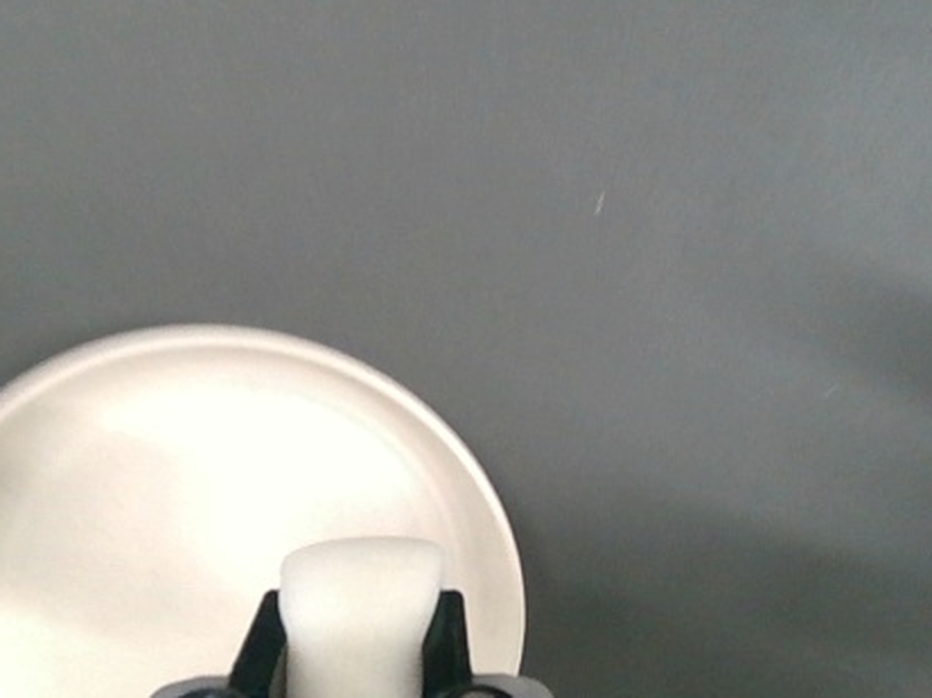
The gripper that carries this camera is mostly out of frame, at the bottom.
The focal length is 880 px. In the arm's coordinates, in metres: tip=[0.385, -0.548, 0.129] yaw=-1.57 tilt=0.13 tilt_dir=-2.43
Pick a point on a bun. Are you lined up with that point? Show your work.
Bun: pixel (355, 667)
Going straight down, the gripper lands at: (365, 679)
Error right in the picture ≈ -0.002 m
Error up in the picture ≈ 0.018 m
Picture right, in the arm's axes = (cos(yaw), sin(yaw)) = (cos(-1.57), sin(-1.57)) = (0.001, -1.000)
Picture up, in the arm's axes = (-sin(yaw), cos(yaw)) = (1.000, 0.001)
Move = error right × picture right + error up × picture up = -0.002 × (0.001, -1.000) + 0.018 × (1.000, 0.001) = (0.018, 0.002) m
Target = tip + move = (0.385, -0.548) + (0.018, 0.002) = (0.403, -0.546) m
Length of the move = √(0.018² + 0.002²) = 0.018 m
Lined up (within 0.02 m)? 0.018 < 0.02, so yes
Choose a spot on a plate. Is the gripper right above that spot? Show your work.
Plate: pixel (120, 498)
Going straight down, the gripper lands at: (365, 679)
Error right in the picture ≈ -0.078 m
Error up in the picture ≈ -0.009 m, ignoring height (the point only appears above the landing spot because of the viewpoint)
Picture right, in the arm's axes = (cos(yaw), sin(yaw)) = (cos(-1.57), sin(-1.57)) = (0.001, -1.000)
Picture up, in the arm's axes = (-sin(yaw), cos(yaw)) = (1.000, 0.001)
Move = error right × picture right + error up × picture up = -0.078 × (0.001, -1.000) + (-0.009) × (1.000, 0.001) = (-0.009, 0.078) m
Target = tip + move = (0.385, -0.548) + (-0.009, 0.078) = (0.376, -0.470) m
Length of the move = √((-0.009)² + 0.078²) = 0.079 m
Lined up (within 0.02 m)? 0.079 ≥ 0.02, so no
